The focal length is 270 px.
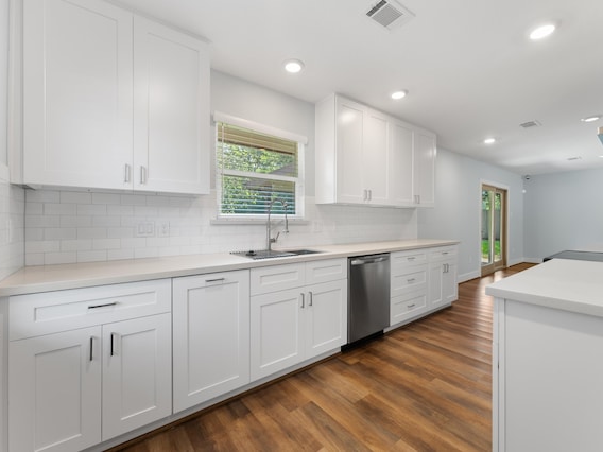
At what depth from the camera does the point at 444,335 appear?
2.88 metres

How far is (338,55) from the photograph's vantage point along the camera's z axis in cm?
221

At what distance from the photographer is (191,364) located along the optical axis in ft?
5.62

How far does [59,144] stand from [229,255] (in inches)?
49.4

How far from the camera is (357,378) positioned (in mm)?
2152

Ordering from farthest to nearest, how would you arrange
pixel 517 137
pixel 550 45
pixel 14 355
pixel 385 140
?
pixel 517 137, pixel 385 140, pixel 550 45, pixel 14 355

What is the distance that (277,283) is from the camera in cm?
208

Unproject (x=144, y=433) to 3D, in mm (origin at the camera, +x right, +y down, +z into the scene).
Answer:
(-893, 1195, 1630)

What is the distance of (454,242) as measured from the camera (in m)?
3.74

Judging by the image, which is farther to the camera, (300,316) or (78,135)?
(300,316)

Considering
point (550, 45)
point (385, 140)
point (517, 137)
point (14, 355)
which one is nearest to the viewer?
point (14, 355)

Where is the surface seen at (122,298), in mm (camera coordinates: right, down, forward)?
(-940, 386, 1507)

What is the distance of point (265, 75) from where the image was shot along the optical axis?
2.54 metres

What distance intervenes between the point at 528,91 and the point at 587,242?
21.4 ft

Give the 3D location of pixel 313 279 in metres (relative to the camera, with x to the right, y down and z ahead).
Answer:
(0.11, 0.45, 2.30)

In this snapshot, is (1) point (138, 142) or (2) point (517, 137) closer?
(1) point (138, 142)

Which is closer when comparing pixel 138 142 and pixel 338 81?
pixel 138 142

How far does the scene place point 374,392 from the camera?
197 cm

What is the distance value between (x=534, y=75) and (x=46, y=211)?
398 cm

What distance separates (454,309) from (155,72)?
13.9 ft

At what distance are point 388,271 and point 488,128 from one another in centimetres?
271

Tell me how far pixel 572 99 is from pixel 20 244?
16.1ft

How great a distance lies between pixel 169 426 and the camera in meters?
1.70
